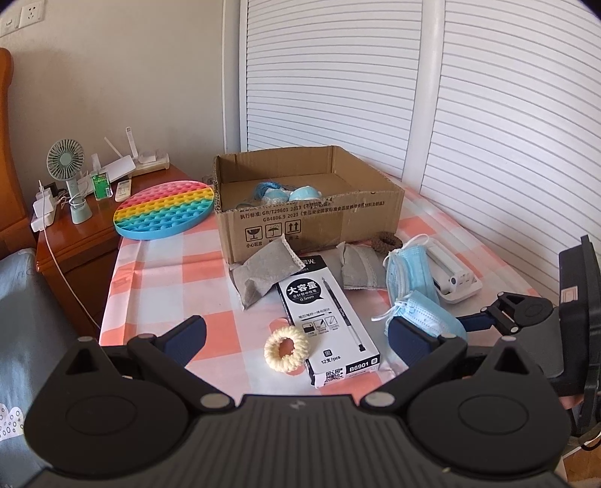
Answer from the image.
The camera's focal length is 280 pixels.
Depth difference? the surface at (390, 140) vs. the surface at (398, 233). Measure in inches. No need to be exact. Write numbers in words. eight inches
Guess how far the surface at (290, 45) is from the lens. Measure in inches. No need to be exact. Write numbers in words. twenty-eight inches
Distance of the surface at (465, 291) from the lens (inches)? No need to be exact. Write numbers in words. twelve inches
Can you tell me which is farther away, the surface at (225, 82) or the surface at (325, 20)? the surface at (225, 82)
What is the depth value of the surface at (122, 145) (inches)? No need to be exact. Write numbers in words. thirty-one inches
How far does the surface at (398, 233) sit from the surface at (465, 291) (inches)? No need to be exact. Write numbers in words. six inches
